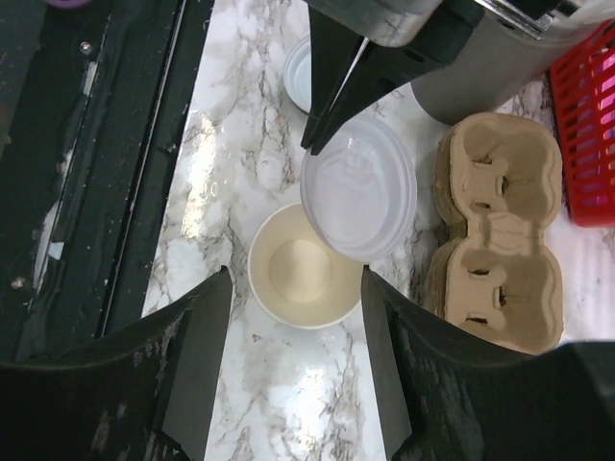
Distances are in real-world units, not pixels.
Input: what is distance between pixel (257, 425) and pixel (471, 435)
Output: Just about 32.9cm.
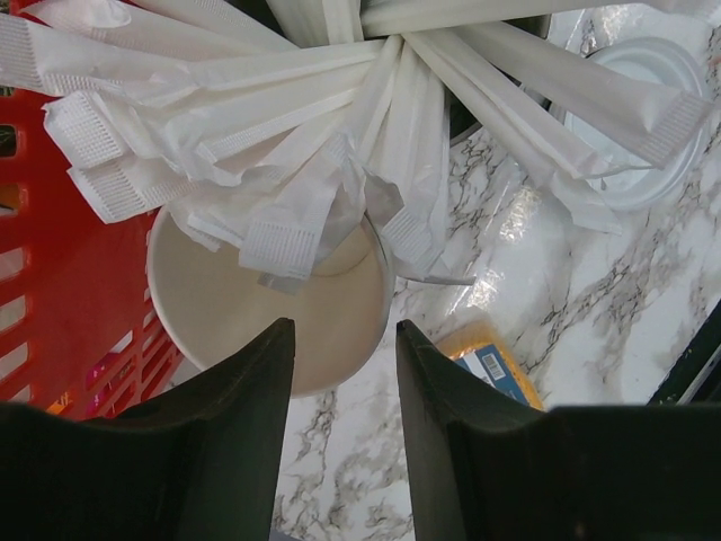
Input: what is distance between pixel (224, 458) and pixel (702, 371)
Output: Just about 38.1cm.
